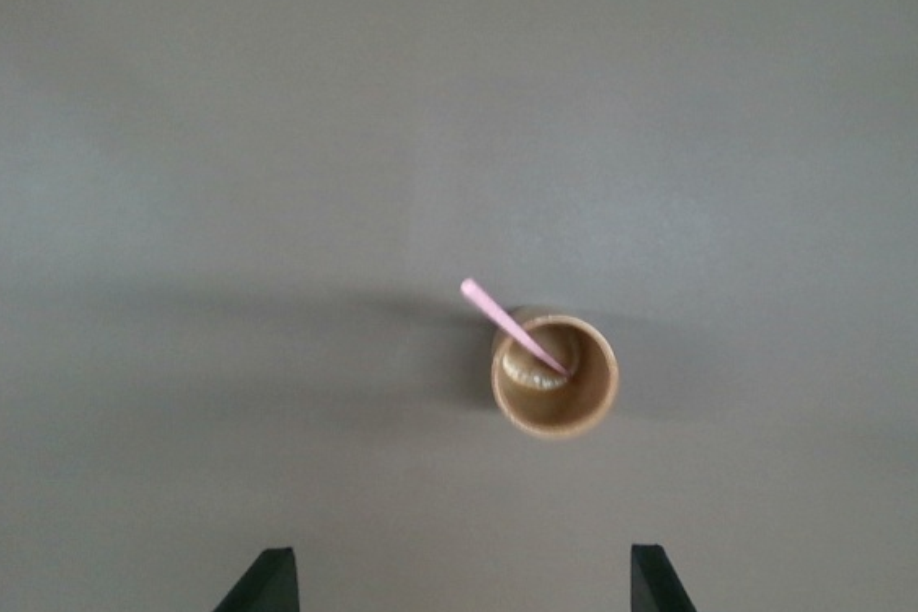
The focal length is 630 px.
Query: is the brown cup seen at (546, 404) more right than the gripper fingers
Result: Yes
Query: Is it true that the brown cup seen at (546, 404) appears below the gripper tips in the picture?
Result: No
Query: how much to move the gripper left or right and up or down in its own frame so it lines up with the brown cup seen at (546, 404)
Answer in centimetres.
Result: 4.5cm to the right, then 3.2cm down
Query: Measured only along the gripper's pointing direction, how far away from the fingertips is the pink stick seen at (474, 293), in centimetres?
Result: Approx. 27.4cm
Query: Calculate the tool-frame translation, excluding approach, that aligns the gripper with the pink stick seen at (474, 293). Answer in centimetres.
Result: 0.8cm to the left, then 5.5cm up
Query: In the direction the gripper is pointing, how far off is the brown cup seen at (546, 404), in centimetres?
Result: Approx. 31.8cm
